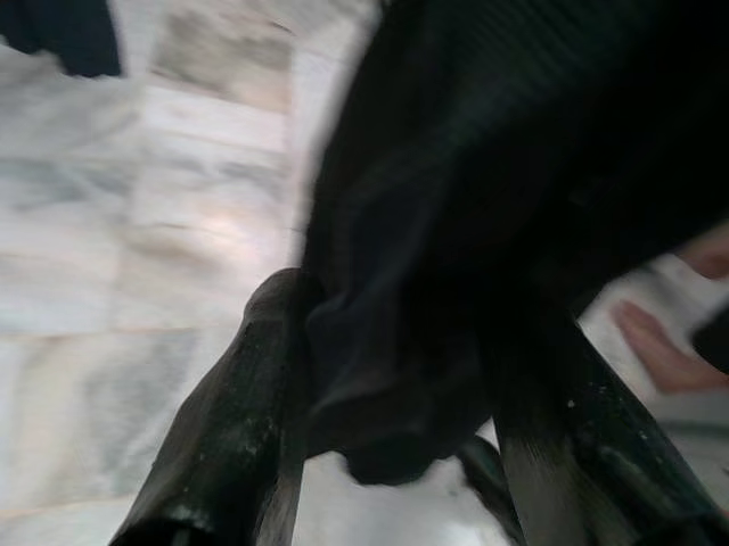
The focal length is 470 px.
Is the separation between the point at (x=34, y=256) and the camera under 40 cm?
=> Nope
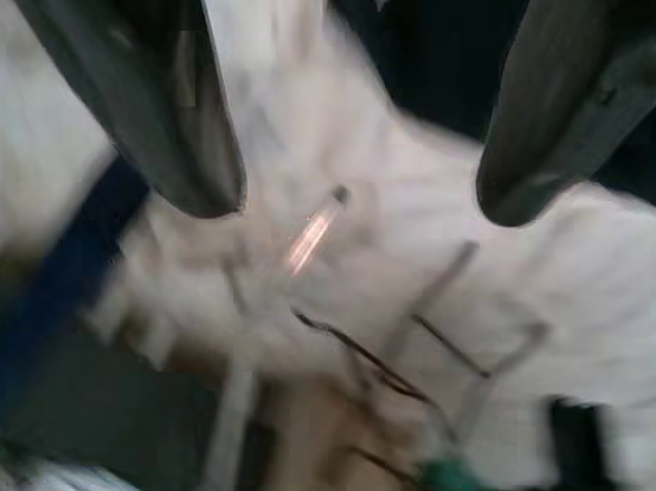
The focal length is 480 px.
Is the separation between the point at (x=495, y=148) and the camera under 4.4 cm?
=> Nope
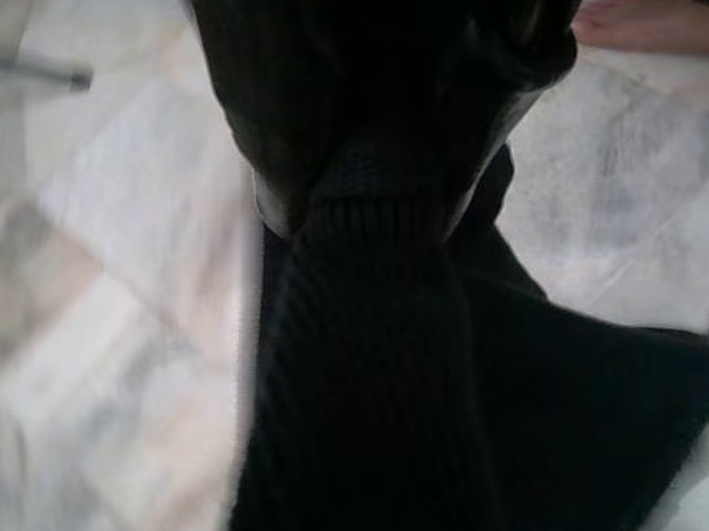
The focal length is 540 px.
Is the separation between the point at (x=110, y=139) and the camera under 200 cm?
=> Yep
